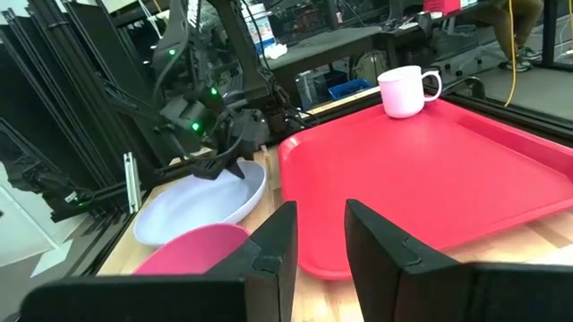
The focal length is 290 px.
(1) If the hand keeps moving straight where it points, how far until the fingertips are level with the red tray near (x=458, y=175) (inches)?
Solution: 10.8 inches more.
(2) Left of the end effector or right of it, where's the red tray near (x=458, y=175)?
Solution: Right, that's it.
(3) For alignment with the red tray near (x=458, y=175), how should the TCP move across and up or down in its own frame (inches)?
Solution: It's 8.6 inches to the right and 4.1 inches down in the gripper's frame.
